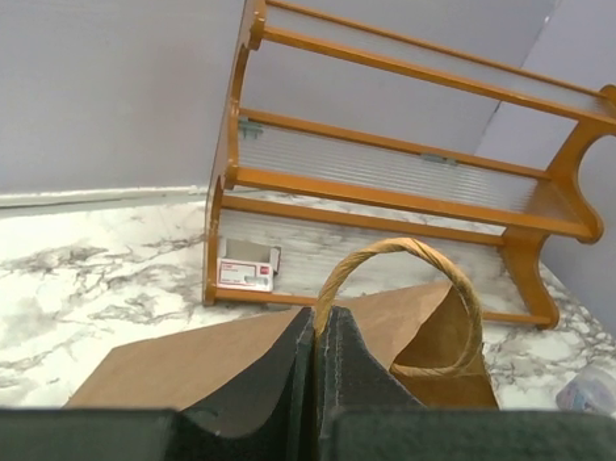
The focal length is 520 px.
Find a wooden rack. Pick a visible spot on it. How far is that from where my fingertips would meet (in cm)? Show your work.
Where the fingertips would meet: pixel (322, 319), depth ≈ 14.9 cm
Wooden rack: pixel (533, 205), depth ≈ 70.0 cm
Forward = object depth − fingertip depth = 70.0 − 14.9 = 55.1 cm
Right of the fingertips ≈ 26.1 cm
Down from the fingertips ≈ -8.6 cm
Distance = √(forward² + right² + down²) = √(55.1² + 26.1² + (-8.6)²) = 61.6 cm
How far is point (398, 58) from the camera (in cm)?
54.5
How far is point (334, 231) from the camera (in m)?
0.760
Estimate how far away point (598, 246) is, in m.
0.846
